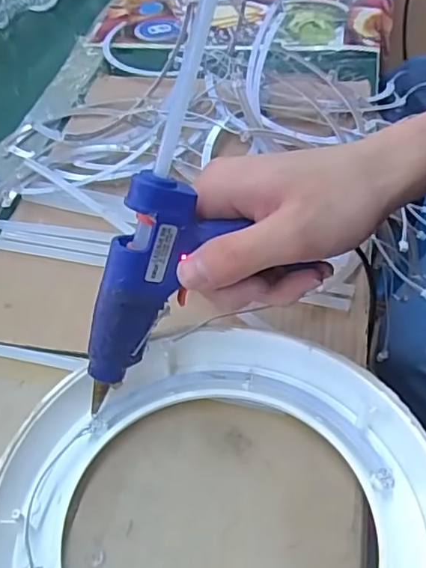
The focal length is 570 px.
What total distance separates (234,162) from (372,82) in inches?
14.72

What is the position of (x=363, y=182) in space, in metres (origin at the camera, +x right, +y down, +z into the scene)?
(0.070, -0.047, 0.276)

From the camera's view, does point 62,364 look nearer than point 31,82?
Yes

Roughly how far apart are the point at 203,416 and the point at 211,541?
0.074m

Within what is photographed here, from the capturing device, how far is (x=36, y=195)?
46.9 cm

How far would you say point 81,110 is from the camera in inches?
22.76

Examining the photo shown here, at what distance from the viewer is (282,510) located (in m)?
0.291

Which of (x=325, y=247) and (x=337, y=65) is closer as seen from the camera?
(x=325, y=247)

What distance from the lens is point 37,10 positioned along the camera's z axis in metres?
0.786

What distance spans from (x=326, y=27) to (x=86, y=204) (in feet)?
1.305

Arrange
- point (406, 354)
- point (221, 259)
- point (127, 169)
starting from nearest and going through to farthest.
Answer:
point (221, 259)
point (127, 169)
point (406, 354)

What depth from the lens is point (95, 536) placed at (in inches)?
11.04

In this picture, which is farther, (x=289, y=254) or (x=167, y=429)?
(x=167, y=429)

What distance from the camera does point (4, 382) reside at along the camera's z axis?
1.156 feet

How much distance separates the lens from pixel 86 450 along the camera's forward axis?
0.301m

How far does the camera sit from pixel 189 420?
0.329m

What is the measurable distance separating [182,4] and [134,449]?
63.2 centimetres

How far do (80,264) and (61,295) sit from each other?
3.1 cm

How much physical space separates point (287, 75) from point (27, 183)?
0.844 feet

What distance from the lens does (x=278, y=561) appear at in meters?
0.270

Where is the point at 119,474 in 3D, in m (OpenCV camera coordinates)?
(-0.052, 0.106, 0.305)

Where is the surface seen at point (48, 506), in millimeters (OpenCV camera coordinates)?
(-85, 116, 285)

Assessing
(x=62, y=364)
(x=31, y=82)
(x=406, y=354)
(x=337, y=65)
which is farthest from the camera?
(x=31, y=82)
